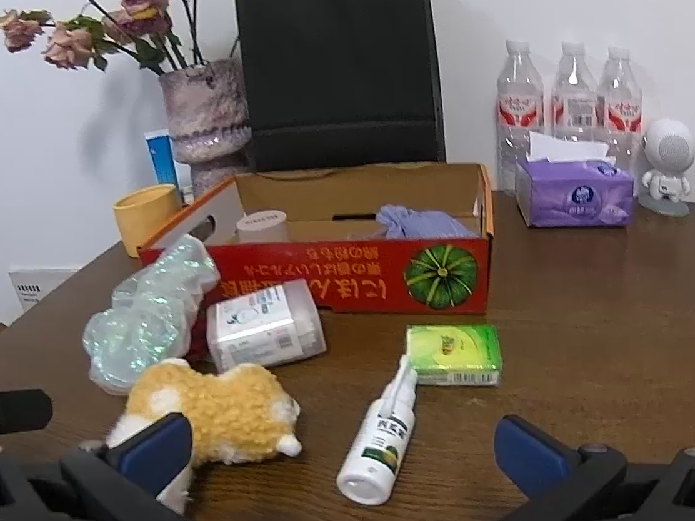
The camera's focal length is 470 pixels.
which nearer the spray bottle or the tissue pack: the spray bottle
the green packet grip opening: 6.4 cm
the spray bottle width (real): 2.8 cm
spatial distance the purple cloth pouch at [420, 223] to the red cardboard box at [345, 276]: 12.4 cm
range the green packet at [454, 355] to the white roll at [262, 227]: 25.7 cm
